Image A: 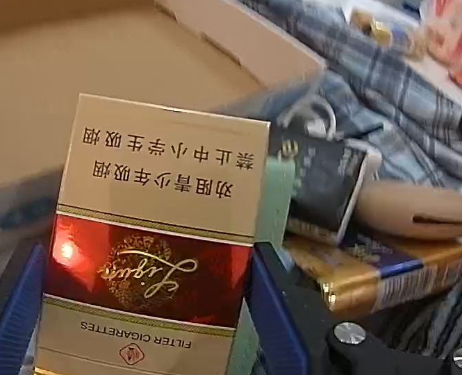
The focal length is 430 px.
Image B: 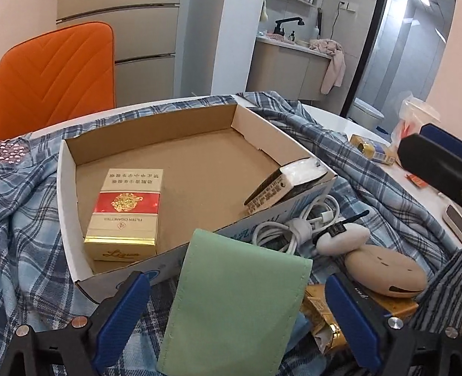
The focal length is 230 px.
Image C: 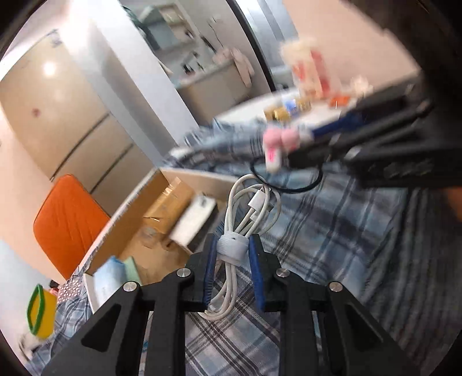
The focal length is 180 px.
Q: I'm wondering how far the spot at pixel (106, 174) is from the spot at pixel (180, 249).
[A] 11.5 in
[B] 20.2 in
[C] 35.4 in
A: [C] 35.4 in
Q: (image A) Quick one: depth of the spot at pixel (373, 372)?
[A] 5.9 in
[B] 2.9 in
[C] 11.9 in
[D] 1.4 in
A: [B] 2.9 in
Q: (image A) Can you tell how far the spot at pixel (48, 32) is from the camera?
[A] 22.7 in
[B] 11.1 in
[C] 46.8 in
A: [B] 11.1 in
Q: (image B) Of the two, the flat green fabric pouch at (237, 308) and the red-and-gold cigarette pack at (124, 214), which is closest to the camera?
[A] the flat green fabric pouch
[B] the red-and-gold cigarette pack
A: [A] the flat green fabric pouch
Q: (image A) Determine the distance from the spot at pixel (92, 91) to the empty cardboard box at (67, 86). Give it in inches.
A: 0.7 in
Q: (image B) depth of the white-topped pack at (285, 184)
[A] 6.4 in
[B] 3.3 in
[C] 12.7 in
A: [A] 6.4 in
